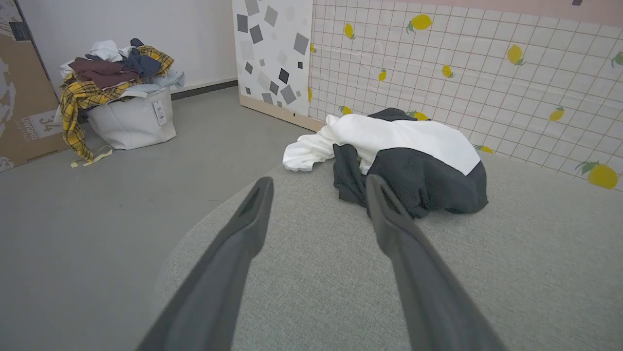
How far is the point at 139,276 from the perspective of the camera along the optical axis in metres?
0.625

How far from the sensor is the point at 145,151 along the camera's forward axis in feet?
3.780

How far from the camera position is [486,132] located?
86.4 centimetres

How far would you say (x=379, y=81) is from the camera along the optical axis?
3.341 feet

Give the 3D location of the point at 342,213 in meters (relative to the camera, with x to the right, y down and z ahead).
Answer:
(0.042, 0.058, 0.298)

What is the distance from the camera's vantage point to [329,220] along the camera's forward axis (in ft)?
0.949

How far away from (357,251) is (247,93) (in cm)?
145.7

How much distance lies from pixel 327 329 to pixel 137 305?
597 millimetres

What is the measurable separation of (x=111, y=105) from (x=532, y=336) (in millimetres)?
1373

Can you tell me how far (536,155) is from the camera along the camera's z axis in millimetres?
799

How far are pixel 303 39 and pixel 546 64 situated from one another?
0.916 meters

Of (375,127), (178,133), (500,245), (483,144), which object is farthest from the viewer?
(178,133)

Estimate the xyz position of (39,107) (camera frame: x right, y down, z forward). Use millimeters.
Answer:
(-1182, -260, 992)

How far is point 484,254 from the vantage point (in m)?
0.244

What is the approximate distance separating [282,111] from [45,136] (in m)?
1.132

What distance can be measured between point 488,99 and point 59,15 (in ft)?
6.237

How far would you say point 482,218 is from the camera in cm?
28.8

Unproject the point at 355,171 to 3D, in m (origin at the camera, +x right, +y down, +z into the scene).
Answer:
(0.062, 0.006, 0.324)

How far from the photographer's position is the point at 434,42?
84.3cm

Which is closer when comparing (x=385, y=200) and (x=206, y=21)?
(x=385, y=200)

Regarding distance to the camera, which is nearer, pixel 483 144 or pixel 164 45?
pixel 483 144

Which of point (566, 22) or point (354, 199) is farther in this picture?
point (566, 22)

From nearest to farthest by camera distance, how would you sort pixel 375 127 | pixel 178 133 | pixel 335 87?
pixel 375 127 < pixel 335 87 < pixel 178 133
